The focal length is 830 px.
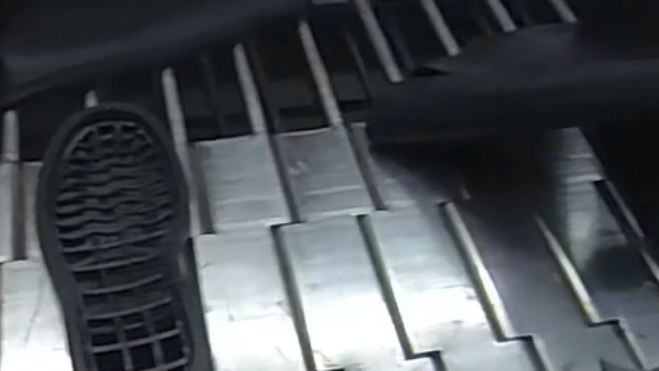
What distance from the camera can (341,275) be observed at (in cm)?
56.9

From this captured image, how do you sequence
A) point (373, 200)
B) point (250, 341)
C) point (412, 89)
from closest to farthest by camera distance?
point (250, 341)
point (373, 200)
point (412, 89)

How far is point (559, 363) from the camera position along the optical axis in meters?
0.528

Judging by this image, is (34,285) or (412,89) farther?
(412,89)

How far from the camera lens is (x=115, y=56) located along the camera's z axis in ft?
2.323

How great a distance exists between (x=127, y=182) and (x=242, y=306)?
0.139 m

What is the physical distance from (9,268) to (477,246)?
1.060ft

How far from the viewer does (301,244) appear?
23.07 inches

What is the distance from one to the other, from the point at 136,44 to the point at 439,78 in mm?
257

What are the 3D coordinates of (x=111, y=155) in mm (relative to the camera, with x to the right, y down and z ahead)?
(-163, -22, 624)

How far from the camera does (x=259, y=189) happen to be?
620 mm

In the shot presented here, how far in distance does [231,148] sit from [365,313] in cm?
18.4

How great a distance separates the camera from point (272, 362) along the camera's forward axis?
0.509 m

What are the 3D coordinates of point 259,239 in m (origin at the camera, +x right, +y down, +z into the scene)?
(-0.050, 0.039, 0.586)

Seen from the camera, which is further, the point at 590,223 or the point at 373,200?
the point at 590,223

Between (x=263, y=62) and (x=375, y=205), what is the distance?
505mm

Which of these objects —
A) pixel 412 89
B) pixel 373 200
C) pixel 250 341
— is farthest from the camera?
pixel 412 89

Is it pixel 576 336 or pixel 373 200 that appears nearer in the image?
pixel 576 336

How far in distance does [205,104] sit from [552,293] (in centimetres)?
52.8

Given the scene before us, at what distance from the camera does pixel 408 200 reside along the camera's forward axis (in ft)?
2.064

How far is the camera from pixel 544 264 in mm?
596

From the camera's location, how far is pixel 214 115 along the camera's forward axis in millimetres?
975

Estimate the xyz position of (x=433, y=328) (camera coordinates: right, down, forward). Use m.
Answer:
(0.068, 0.093, 0.537)
